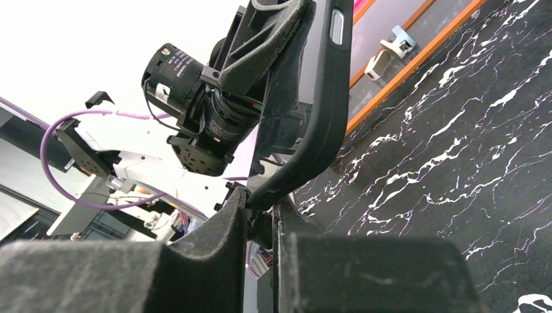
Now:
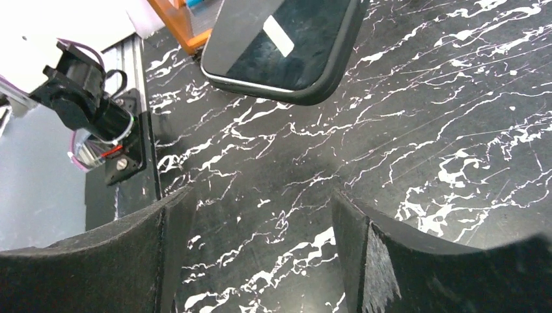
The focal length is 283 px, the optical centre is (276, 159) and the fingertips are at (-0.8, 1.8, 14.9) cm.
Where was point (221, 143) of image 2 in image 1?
[360, 231]
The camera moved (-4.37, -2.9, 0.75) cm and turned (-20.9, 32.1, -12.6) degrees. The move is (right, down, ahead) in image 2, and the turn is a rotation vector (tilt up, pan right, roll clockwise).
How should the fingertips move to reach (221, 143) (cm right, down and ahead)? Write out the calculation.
In image 1: (360, 231)
Lens distortion: small
Without the rotation = (360, 231) rotated by (20.9, -32.1, 12.6) degrees = (191, 123)
Parallax in x = 191 - 221 = -30 px
Pixels from centre = 191 - 276 = -85 px
Depth = (focal length * move right - pixels from centre * move ahead) / parallax = (283 * (-4.37) - (-85) * 0.75) / (-30) = (-1236.71 - (-63.75)) / (-30) = -1172.96 / (-30) = 39.1 cm
Right of the camera = (x - centre x) * depth / focal length = (221 - 276) * 39.1 / 283 = -7.6 cm
Down from the camera = (y - centre y) * depth / focal length = (143 - 159) * 39.1 / 283 = -2.2 cm
From the fingertips = (right, down, depth) - fingertips = (-7.6, -2.2, 39.1) - (-0.8, 1.8, 14.9) = (-6.8, -4.0, 24.2) cm
Between the fingers? no
